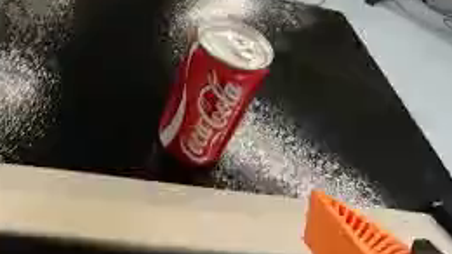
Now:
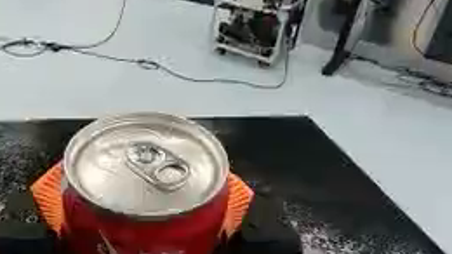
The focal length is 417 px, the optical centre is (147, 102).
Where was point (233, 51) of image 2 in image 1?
out of view
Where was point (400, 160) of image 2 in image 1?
[415, 100]
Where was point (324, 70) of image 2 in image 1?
out of view
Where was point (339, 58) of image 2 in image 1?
out of view
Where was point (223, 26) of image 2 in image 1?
out of view
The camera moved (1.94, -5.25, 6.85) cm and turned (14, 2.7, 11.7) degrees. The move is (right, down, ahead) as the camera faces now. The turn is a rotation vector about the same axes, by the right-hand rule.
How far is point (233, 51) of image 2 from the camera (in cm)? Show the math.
Same point in image 1: out of view, so can't triangulate
Depth ≈ 297.3 cm
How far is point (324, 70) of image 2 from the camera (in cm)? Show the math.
Same point in image 1: out of view, so can't triangulate
Depth ≈ 297.1 cm
